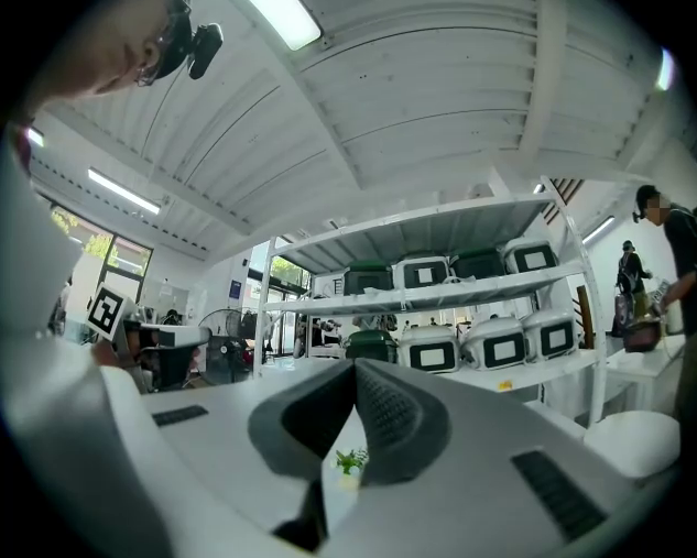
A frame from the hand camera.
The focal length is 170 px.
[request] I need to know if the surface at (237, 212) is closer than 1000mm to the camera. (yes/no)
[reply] No
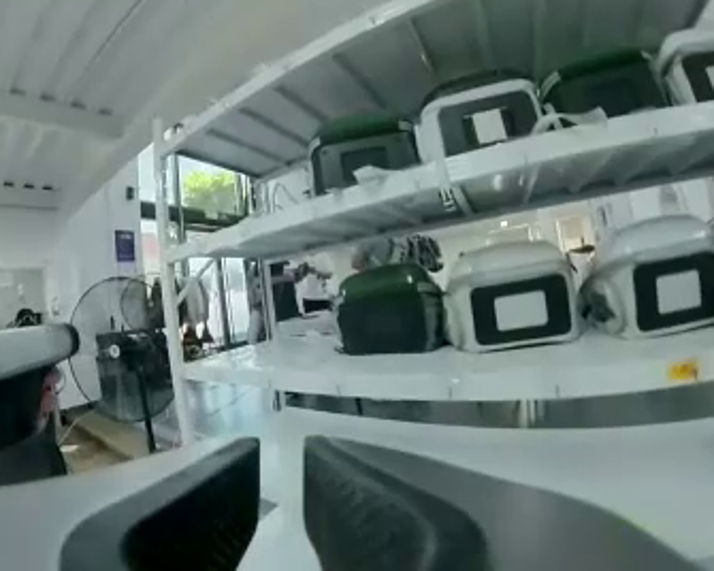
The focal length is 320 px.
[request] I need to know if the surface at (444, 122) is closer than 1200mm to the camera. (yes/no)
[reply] Yes
